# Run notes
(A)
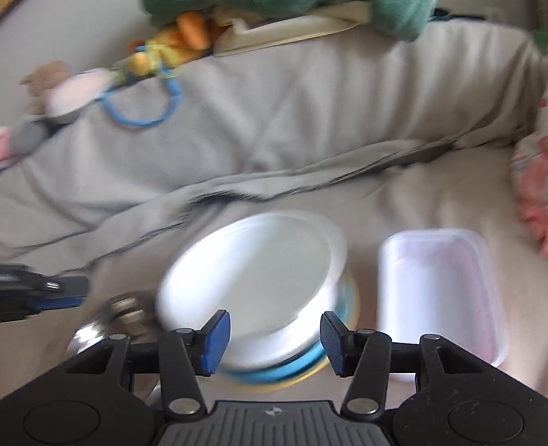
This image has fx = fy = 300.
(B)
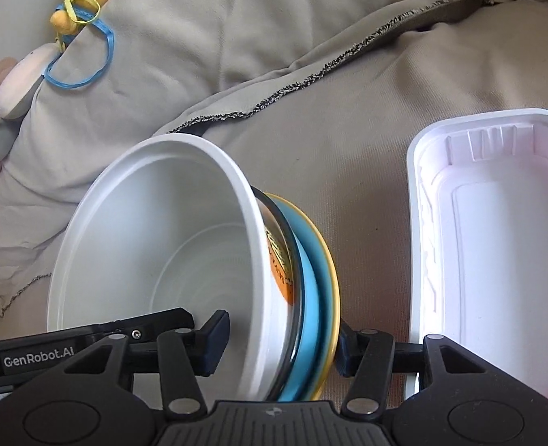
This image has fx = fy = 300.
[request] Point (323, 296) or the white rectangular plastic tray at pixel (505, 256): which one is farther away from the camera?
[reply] The white rectangular plastic tray at pixel (505, 256)
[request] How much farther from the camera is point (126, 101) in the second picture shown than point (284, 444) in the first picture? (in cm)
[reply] 39.4 cm
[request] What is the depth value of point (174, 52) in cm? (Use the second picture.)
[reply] 37.9 cm
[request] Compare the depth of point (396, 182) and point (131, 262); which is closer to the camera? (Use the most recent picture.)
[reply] Point (131, 262)
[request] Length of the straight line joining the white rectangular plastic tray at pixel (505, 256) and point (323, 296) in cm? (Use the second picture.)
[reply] 11.5 cm
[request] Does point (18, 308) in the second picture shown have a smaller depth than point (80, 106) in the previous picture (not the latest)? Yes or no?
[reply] No
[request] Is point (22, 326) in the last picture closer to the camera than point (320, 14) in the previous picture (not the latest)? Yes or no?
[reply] No
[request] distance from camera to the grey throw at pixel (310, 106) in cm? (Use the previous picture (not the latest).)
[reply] 52.7 cm
